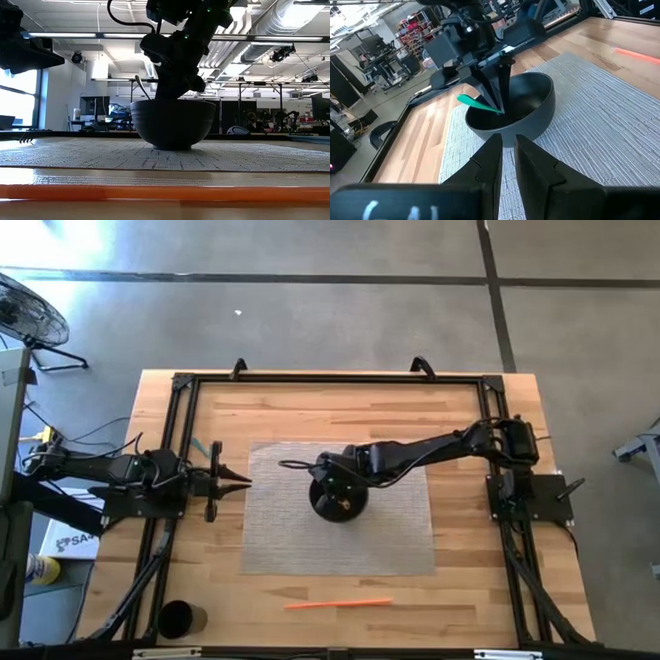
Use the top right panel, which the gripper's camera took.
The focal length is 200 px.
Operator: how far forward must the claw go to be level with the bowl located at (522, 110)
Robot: 266 millimeters
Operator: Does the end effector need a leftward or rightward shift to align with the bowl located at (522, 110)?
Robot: right
